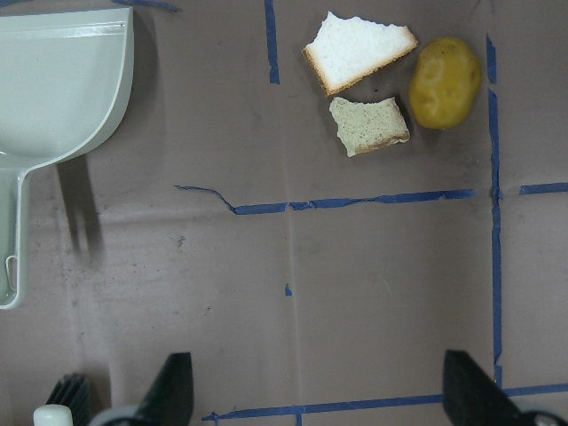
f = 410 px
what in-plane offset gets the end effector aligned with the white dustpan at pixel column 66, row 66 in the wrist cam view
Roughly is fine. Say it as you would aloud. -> left twenty-five centimetres and up eighteen centimetres
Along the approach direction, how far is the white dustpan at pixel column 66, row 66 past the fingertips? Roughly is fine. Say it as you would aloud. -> thirty centimetres
